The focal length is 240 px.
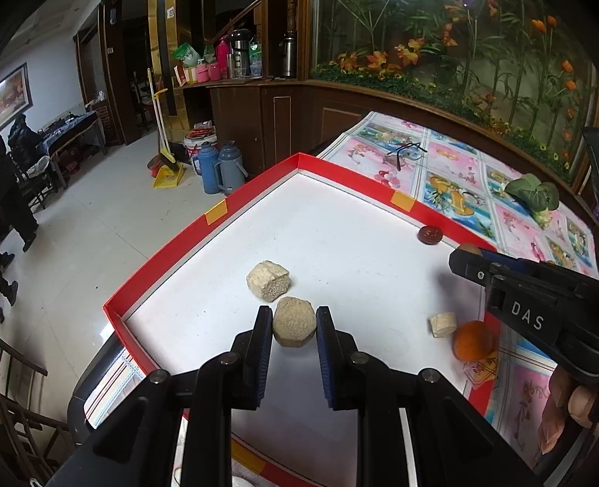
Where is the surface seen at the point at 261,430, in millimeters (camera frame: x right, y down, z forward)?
(-22, 111, 107)

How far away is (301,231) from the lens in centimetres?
21.9

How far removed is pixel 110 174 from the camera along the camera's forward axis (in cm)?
194.3

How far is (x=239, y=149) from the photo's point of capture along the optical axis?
4.896 ft

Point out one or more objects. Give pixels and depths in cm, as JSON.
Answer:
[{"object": "red-rimmed tray", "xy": [216, 214], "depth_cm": 19.9}, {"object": "pale rough chunk", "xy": [268, 281], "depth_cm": 15.2}, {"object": "small pale cube", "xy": [444, 325], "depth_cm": 14.3}, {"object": "orange", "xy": [474, 341], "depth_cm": 12.5}, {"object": "dark red date", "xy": [430, 235], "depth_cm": 21.6}]

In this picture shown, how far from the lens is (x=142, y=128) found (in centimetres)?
277.5

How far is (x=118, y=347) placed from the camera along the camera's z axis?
0.428ft

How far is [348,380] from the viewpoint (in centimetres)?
6.7

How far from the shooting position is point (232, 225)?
0.219 meters

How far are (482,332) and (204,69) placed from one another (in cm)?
186.5

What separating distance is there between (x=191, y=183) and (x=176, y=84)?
0.839 meters

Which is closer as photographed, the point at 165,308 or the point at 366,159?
the point at 165,308

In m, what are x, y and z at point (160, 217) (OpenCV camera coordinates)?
(-0.951, -0.186, 1.428)

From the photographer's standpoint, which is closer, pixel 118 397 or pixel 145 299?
pixel 118 397

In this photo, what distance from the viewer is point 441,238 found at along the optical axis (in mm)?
218

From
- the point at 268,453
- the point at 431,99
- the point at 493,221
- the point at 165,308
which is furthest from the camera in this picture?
the point at 431,99

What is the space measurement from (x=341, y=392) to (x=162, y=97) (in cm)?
213.4

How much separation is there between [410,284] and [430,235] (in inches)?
2.54
